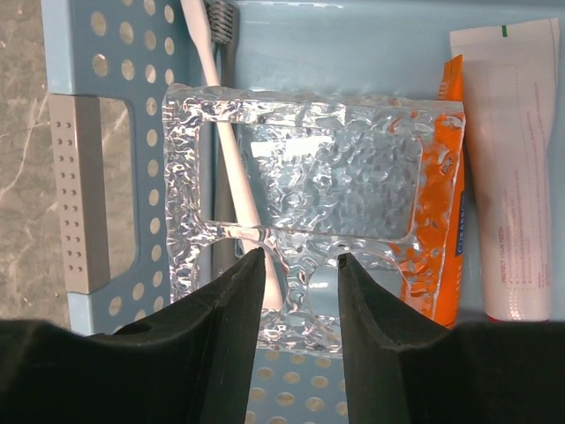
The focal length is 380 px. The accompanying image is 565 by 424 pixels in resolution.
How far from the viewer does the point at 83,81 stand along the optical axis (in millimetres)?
147

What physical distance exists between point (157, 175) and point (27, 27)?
129 millimetres

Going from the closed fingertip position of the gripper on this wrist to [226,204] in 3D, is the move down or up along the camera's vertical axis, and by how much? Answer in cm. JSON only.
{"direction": "up", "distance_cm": 2.2}

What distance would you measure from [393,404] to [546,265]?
157mm

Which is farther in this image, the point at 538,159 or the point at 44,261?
the point at 44,261

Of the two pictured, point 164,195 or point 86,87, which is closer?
point 86,87

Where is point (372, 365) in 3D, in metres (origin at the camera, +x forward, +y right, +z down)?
(0.062, 0.015, 0.025)

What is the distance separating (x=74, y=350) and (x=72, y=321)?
0.148 metres

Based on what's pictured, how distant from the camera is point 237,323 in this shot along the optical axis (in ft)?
0.337

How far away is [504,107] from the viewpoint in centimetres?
16.5

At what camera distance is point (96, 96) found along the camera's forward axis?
6.04 inches

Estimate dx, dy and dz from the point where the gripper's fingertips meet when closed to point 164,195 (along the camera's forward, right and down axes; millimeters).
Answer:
(54, -67, -26)

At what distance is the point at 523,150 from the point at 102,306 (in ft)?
0.647

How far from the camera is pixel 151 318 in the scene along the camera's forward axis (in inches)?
3.33

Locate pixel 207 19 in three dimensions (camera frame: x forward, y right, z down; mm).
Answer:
(190, -36, -94)

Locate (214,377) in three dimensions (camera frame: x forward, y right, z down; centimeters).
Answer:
(8.0, -1.4, 3.4)

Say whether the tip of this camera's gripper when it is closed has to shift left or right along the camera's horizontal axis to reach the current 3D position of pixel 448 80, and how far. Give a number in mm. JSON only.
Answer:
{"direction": "right", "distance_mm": 67}

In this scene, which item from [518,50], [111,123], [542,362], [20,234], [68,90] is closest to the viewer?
[542,362]

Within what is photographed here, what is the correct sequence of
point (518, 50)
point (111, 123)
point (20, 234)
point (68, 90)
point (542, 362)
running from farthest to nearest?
1. point (20, 234)
2. point (111, 123)
3. point (518, 50)
4. point (68, 90)
5. point (542, 362)

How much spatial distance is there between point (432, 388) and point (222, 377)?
0.191ft

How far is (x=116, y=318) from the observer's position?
0.180 m

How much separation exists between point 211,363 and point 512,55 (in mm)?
190

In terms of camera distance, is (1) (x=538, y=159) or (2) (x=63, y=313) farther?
(2) (x=63, y=313)

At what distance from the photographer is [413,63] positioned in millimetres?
189

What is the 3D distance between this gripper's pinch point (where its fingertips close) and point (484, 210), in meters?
0.092

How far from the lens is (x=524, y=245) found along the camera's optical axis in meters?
0.166

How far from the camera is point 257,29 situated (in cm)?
20.2
